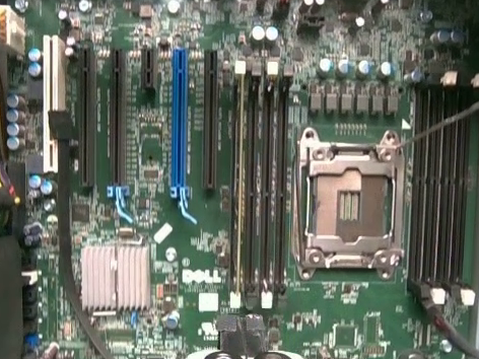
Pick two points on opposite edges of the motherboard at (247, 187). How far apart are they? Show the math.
True size ≈ 30.4 cm
Opposite edges: (28, 194), (476, 180)
Size in the image = √((476 - 28)² + (194 - 180)²) = 448 px
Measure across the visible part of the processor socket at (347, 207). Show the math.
True size ≈ 8.4 cm
Opposite edges: (347, 267), (349, 144)
Size in the image = √((349 - 347)² + (267 - 144)²) = 123 px
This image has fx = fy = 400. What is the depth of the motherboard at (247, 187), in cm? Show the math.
Distance from the camera = focal length × true size / size in the image = 400 × 30.4 / 448 = 27.1 cm
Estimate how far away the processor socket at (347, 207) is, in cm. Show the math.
Distance from the camera = focal length × true size / size in the image = 400 × 8.4 / 123 = 27.3 cm
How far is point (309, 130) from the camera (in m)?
0.271
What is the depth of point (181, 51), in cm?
25.7
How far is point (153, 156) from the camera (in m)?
0.270
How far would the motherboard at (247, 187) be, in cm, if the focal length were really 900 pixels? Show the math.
Distance from the camera = focal length × true size / size in the image = 900 × 30.4 / 448 = 61.1 cm
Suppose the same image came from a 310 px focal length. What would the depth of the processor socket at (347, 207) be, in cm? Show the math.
Distance from the camera = focal length × true size / size in the image = 310 × 8.4 / 123 = 21.2 cm
